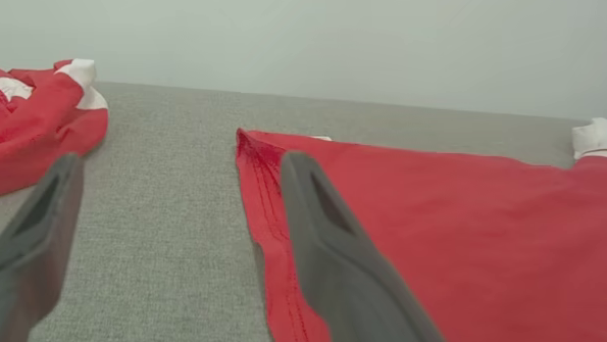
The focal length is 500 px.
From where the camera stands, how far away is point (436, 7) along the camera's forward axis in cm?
65.8

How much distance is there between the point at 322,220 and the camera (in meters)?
0.093

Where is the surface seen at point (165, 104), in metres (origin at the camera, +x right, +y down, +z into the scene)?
(-0.120, -0.059, 0.425)

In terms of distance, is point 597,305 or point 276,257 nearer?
point 276,257

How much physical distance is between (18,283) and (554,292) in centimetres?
30.0

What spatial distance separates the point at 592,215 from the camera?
0.383 meters

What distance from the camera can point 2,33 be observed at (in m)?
0.558

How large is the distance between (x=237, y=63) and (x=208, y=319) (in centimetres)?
45.6

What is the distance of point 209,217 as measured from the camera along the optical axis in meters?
0.296

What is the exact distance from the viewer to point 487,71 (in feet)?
2.340

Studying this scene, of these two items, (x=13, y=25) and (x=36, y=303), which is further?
(x=13, y=25)

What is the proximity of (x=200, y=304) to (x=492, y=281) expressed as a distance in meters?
0.161

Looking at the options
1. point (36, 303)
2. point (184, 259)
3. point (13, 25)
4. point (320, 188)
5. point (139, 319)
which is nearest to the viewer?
point (36, 303)

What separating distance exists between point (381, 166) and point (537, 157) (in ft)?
0.506

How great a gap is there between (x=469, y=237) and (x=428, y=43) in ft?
1.335

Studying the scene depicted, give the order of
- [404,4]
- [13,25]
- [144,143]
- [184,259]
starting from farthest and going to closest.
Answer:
[404,4] → [13,25] → [144,143] → [184,259]

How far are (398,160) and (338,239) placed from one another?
0.312 m

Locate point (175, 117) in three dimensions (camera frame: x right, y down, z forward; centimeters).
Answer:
(-10.5, -4.5, 40.4)

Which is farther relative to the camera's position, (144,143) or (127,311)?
(144,143)

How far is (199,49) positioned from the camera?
622 mm

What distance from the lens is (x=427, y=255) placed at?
30.7cm

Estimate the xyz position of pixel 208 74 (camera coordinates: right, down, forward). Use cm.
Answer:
(-12.2, -12.8, 63.9)

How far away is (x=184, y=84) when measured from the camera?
0.638m
